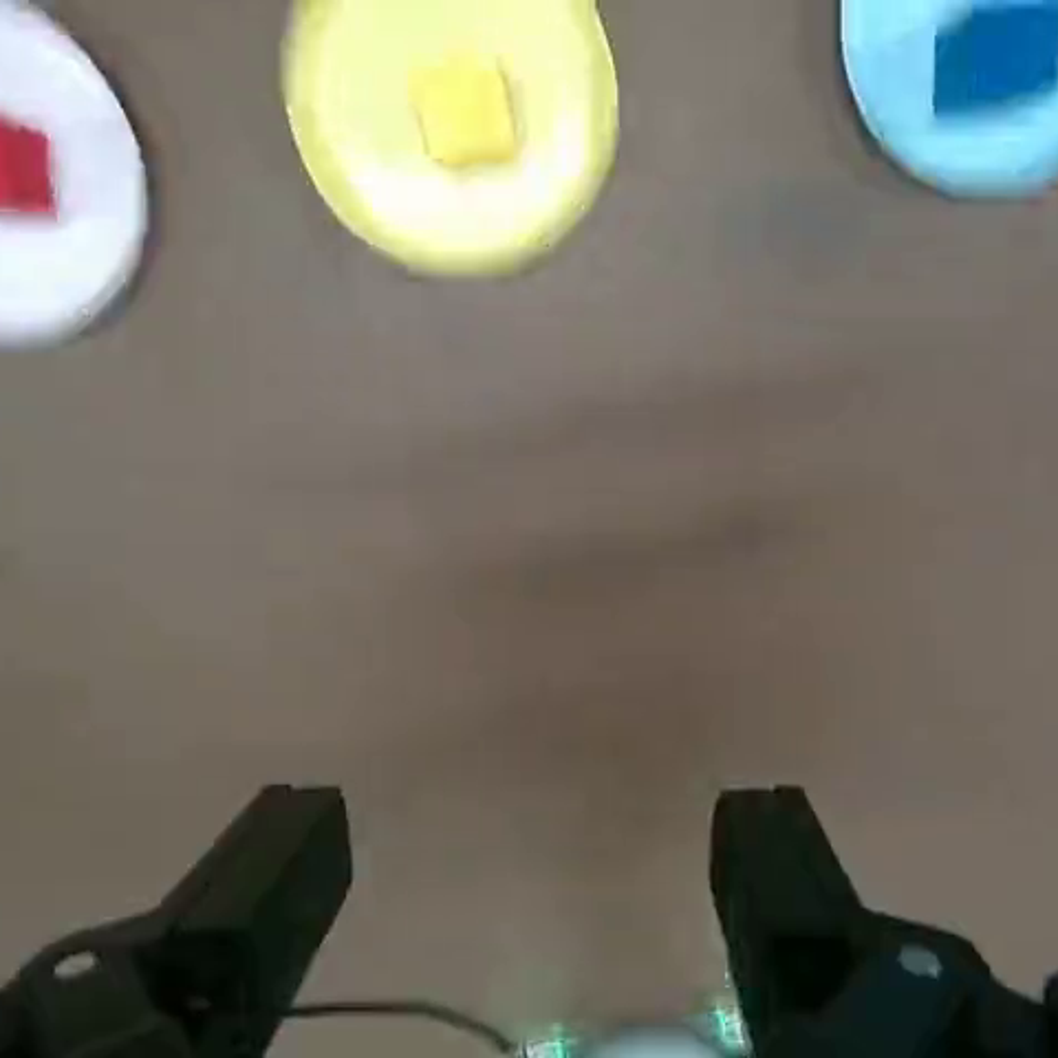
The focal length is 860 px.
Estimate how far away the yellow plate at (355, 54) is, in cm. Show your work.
True size ≈ 18.2 cm
Edges: (296, 136), (616, 136)
Size in the image = 616 - 296 = 320 px
Distance = focal length × true size / size in the image = 860 × 18.2 / 320 = 48.9 cm
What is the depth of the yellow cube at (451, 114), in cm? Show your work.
True size ≈ 4.8 cm
Edges: (419, 121), (510, 104)
Size in the image = √((510 - 419)² + (121 - 104)²) = 93 px
Distance = focal length × true size / size in the image = 860 × 4.8 / 93 = 44.4 cm
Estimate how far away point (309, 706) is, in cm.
60.0
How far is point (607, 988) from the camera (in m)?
0.68
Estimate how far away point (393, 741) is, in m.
0.61
